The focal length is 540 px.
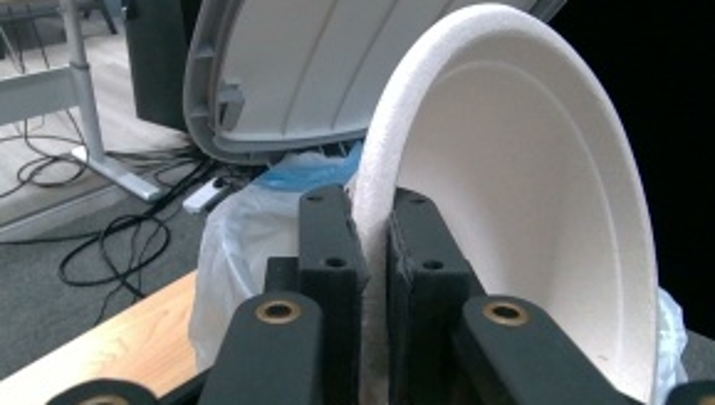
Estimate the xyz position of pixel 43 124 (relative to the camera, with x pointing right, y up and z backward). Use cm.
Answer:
(-139.2, 34.6, -232.3)

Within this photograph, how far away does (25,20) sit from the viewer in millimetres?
2814

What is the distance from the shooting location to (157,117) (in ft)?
7.13

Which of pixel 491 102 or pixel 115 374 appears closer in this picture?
pixel 491 102

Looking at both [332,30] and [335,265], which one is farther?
[332,30]

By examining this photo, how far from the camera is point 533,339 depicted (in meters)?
0.07

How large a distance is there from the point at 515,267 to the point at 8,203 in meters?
2.04

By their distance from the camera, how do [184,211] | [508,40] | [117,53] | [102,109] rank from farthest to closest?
[117,53] > [102,109] > [184,211] > [508,40]

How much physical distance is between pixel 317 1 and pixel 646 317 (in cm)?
17.5

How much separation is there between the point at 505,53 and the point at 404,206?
0.303ft

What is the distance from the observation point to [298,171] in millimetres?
312

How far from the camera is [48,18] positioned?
303.8cm

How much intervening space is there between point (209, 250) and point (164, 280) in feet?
4.64

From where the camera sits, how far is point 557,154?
8.03 inches

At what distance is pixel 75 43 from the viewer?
1.82m

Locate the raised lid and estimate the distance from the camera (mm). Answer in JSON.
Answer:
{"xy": [347, 43], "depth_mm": 260}

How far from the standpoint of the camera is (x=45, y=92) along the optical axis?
6.008ft

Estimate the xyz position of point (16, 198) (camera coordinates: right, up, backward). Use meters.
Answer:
(-1.213, 0.014, -1.839)
